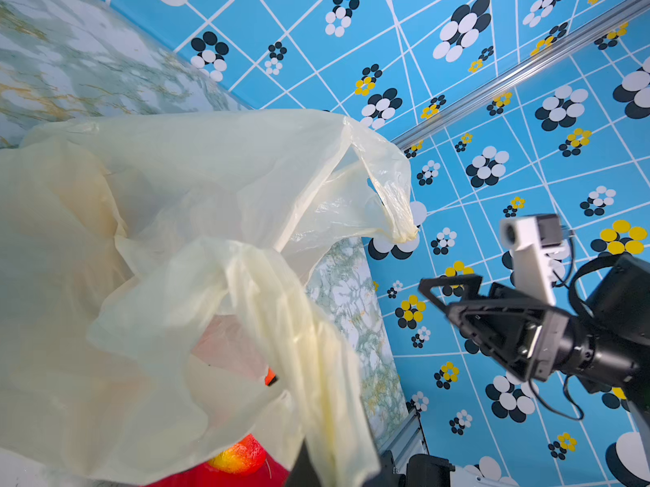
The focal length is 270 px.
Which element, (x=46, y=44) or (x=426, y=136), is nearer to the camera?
(x=46, y=44)

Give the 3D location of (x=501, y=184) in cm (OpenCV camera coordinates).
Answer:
(48.9, -15.2, 72.7)

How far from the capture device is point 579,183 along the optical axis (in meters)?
0.63

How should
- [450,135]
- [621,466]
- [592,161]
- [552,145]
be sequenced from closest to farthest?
[621,466], [592,161], [552,145], [450,135]

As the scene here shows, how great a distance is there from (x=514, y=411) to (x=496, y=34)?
85.1 centimetres

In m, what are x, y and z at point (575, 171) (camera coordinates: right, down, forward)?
(0.619, -0.167, 0.639)

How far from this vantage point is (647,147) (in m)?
0.57

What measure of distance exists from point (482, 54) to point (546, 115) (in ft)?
0.76

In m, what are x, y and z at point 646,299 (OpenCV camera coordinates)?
(0.288, 0.047, 0.234)

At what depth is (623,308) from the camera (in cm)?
24.7

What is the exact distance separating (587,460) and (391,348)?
0.46 metres

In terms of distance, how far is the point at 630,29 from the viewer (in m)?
0.60

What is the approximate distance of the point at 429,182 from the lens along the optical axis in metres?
0.84

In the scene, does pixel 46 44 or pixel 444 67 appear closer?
pixel 46 44

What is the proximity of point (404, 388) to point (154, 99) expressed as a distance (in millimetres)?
871

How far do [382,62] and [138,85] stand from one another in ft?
1.65

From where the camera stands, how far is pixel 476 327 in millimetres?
252

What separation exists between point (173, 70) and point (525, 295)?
1.951 feet

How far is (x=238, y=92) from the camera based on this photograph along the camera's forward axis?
61.0 centimetres

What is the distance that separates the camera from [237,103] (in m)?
0.58

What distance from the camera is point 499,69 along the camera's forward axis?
709 millimetres

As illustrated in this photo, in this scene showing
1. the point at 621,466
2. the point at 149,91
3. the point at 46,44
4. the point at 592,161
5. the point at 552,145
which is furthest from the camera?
the point at 552,145

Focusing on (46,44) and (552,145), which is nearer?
(46,44)
